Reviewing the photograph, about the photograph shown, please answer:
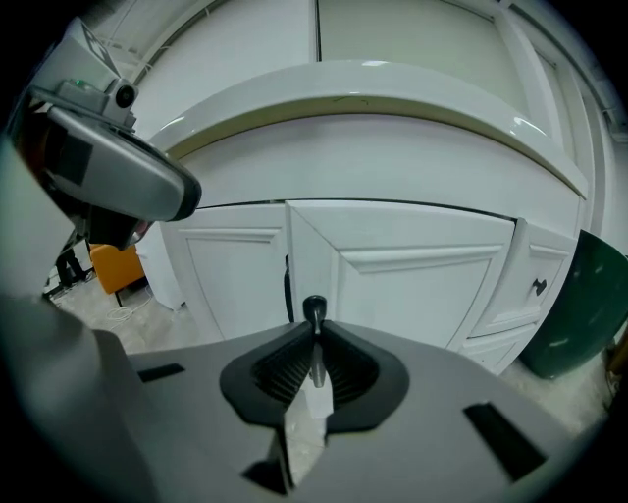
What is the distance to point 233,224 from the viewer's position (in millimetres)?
201

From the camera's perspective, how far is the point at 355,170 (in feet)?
0.465

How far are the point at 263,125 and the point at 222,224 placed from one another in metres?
0.151

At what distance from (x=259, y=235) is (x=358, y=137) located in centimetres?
17.1

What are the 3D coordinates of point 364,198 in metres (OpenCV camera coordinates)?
(0.052, -0.056, 0.150)

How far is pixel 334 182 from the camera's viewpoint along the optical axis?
0.151 meters

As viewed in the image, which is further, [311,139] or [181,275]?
[181,275]

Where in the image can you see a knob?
(538, 287)

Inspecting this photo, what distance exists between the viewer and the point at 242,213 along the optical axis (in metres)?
0.191

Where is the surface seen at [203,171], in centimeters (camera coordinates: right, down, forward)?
(-17.3, -12.2, 18.0)

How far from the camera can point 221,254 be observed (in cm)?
23.0

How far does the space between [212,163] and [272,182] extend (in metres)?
0.109

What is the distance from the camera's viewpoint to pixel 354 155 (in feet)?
0.447

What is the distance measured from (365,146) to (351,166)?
1.00 inches

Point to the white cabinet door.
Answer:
(417,280)

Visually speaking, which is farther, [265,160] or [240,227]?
[240,227]

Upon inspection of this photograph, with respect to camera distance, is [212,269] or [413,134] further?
[212,269]

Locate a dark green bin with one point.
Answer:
(579,305)

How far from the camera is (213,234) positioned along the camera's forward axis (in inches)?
8.48

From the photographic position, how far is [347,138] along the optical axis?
5.15 inches
